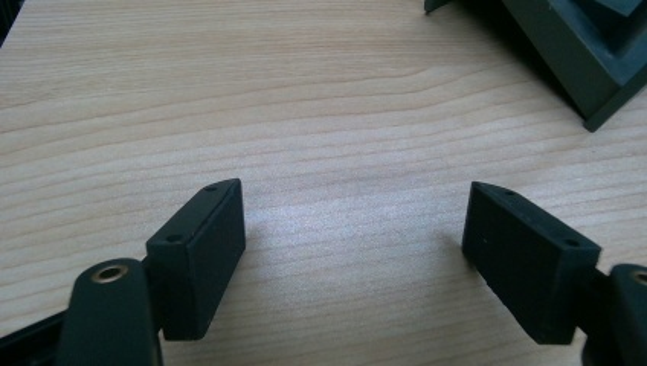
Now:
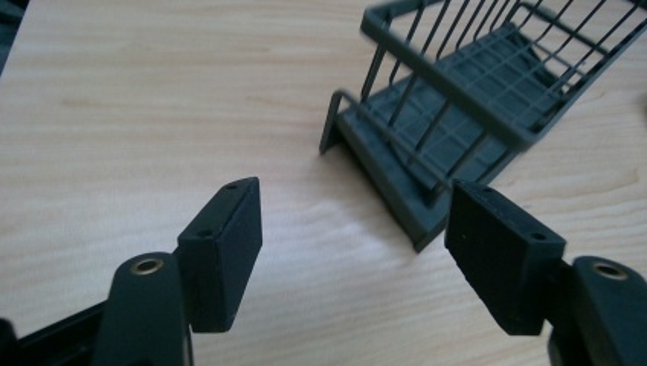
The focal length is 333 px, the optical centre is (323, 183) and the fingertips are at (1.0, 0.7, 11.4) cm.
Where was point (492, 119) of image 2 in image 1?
out of view
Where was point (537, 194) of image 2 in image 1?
out of view
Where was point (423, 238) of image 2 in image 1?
[606, 103]
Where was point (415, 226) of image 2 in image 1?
[598, 78]
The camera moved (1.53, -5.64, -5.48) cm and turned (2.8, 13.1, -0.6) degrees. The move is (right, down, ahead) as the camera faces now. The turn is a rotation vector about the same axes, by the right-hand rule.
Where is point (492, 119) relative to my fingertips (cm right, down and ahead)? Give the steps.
Match in image 1: out of view, so can't triangulate
Depth by eye ≈ 12.9 cm
Right of the camera = (x − centre x) × depth / focal length = (492 − 323) × 12.9 / 333 = 6.5 cm
Down from the camera = (y − centre y) × depth / focal length = (119 − 183) × 12.9 / 333 = -2.5 cm
From the fingertips = (right, down, depth) − fingertips = (6.5, -2.5, 12.9) − (1.0, 0.7, 11.4) = (5.5, -3.2, 1.5) cm
Between the fingers? no
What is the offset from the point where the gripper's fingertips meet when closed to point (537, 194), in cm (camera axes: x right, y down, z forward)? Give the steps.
Match in image 1: out of view, so can't triangulate
Depth by eye ≈ 25.3 cm
Right of the camera ≈ 16.5 cm
Down from the camera ≈ 0.9 cm
From the fingertips = (right, down, depth) − fingertips = (16.5, 0.9, 25.3) − (1.0, 0.7, 11.4) = (15.5, 0.2, 13.9) cm
Between the fingers? no
